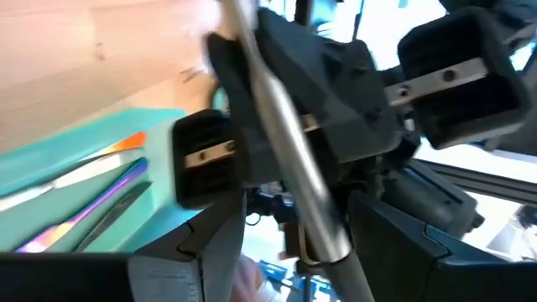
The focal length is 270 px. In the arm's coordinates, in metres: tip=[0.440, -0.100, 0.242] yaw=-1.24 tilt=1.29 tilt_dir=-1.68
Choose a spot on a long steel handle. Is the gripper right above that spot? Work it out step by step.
Long steel handle: pixel (285, 143)
Spot straight below the gripper: left of the image
Error right in the image ≈ 0.017 m
Error up in the image ≈ 0.014 m
Image right, in the arm's axes = (cos(yaw), sin(yaw)) = (cos(-1.24), sin(-1.24)) = (0.325, -0.946)
Image up, in the arm's axes = (-sin(yaw), cos(yaw)) = (0.946, 0.325)
Move = error right × image right + error up × image up = 0.017 × (0.325, -0.946) + 0.014 × (0.946, 0.325) = (0.019, -0.012) m
Target = tip + move = (0.440, -0.100) + (0.019, -0.012) = (0.459, -0.112) m
Distance to move = √(0.019² + (-0.012)²) = 0.022 m
Lined up (within 0.02 m)? 0.022 ≥ 0.02, so no
